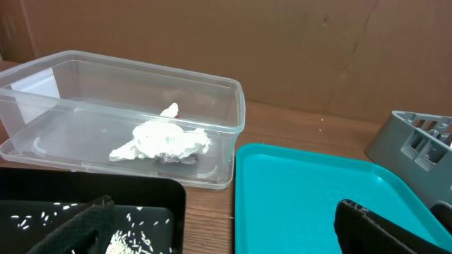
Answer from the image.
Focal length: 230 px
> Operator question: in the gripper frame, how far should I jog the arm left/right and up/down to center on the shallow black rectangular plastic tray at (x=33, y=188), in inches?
8.3 left; 3.8 down
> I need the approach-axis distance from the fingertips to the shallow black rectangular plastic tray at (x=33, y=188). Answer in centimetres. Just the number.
12.2
